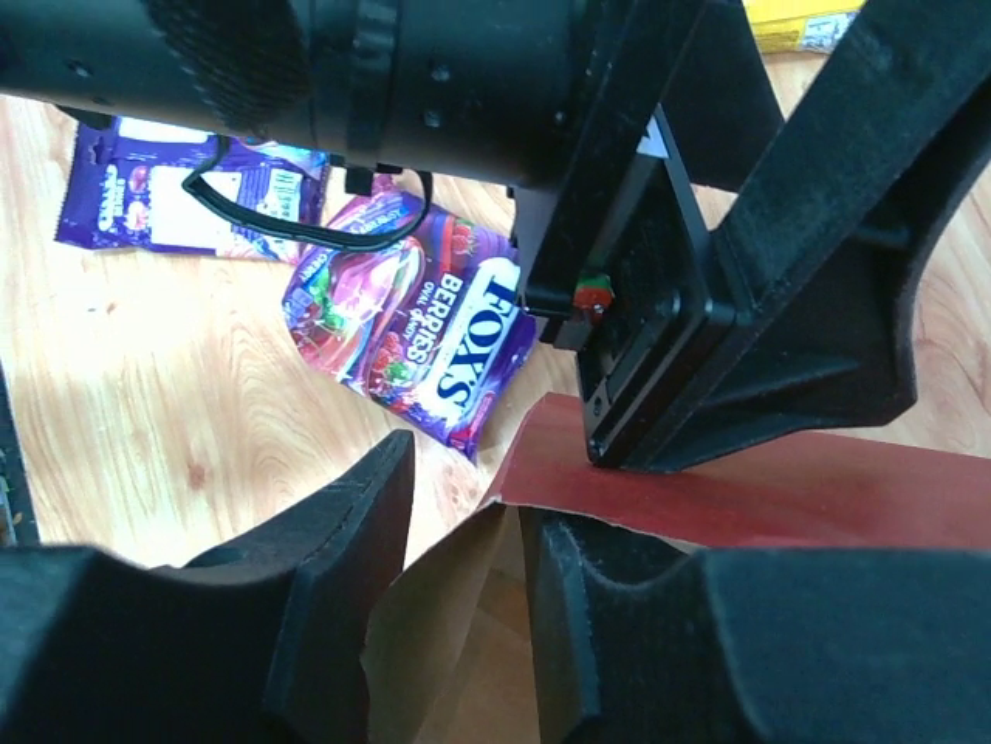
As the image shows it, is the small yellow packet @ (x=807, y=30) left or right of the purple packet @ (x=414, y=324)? right
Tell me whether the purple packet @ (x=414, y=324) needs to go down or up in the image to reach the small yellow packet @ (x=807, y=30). up
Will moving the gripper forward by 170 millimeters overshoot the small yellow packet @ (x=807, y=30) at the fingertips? no
